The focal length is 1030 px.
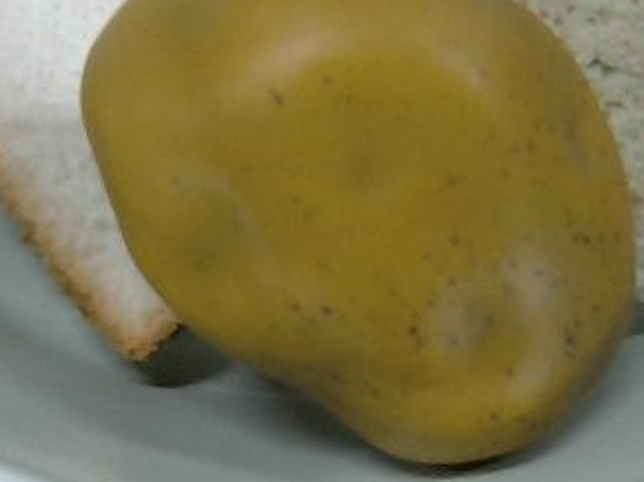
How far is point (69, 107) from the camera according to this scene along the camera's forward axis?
0.180 metres

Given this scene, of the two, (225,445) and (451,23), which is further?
(225,445)

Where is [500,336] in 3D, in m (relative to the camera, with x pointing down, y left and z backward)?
(0.013, -0.025, -0.144)

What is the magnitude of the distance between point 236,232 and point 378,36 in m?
0.032

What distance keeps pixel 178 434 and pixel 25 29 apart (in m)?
0.073

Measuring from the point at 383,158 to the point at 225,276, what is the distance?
28mm

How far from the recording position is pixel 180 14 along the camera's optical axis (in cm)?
14.7

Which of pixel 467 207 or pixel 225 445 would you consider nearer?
pixel 467 207

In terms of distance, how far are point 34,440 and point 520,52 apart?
90mm

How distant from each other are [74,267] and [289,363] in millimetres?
51

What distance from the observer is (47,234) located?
179 mm

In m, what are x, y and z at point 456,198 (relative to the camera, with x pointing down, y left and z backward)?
(-0.006, -0.018, -0.141)

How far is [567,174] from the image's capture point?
0.148 meters

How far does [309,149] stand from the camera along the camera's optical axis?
138 mm

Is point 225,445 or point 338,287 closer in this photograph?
point 338,287

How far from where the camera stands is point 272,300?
14.4 cm

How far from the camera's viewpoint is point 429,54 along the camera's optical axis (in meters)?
0.140

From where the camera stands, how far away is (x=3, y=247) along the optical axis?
0.603ft

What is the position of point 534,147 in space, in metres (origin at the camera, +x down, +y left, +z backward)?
(-0.013, -0.029, -0.145)

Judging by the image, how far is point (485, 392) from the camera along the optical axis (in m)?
0.146
